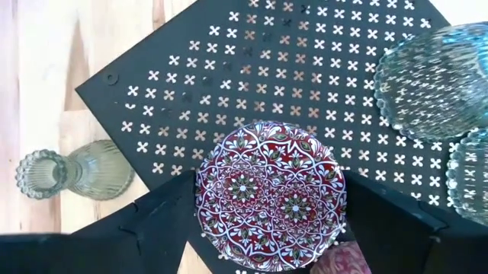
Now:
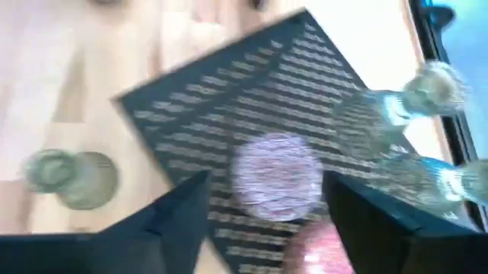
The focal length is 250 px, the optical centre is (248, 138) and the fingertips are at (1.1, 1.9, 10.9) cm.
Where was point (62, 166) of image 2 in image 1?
[57, 166]
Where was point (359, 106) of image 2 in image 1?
[425, 56]
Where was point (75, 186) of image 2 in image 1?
[82, 181]
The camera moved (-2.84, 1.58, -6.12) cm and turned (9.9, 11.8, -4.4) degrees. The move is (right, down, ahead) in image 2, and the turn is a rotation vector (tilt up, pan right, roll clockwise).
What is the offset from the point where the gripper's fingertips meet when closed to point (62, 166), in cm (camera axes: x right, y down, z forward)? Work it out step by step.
Same point in image 1: (57, 166)
Lens distortion: small
With the camera's turn undone = (57, 166) rotated by (-9.9, -11.8, 4.4) degrees = (-55, 201)
Disparity in x = -55 - 62 = -117 px
Pixels from centre = -55 - 248 = -303 px
Depth = (focal length * move right - pixels from centre * move ahead) / disparity = (250 * (-2.84) - (-303) * (-6.12)) / (-117) = (-710 - 1854.36) / (-117) = -2564.36 / (-117) = 21.9 cm
Right of the camera: about -16.6 cm
Down from the camera: about 2.5 cm
Offset = (right, down, depth) - fingertips = (-16.6, 2.5, 21.9) - (1.1, 1.9, 10.9) = (-17.7, 0.6, 11.0) cm
Between the fingers? no
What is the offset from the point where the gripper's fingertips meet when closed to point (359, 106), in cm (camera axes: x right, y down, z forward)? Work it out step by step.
Same point in image 1: (425, 56)
Lens distortion: small
With the camera's turn undone = (425, 56) rotated by (-9.9, -11.8, 4.4) degrees = (356, 118)
Disparity in y = 118 - 106 = 12 px
Pixels from centre = 118 - 138 = -20 px
Depth = (focal length * move down - pixels from centre * move ahead) / disparity = (250 * 1.58 - (-20) * (-6.12)) / 12 = (395 - 122.4) / 12 = 272.6 / 12 = 22.7 cm
Right of the camera = (x - centre x) * depth / focal length = (359 - 248) * 22.7 / 250 = 10.1 cm
Down from the camera = (y - centre y) * depth / focal length = (106 - 138) * 22.7 / 250 = -2.9 cm
Offset = (right, down, depth) - fingertips = (10.1, -2.9, 22.7) - (1.1, 1.9, 10.9) = (9.0, -4.8, 11.8) cm
Between the fingers? no
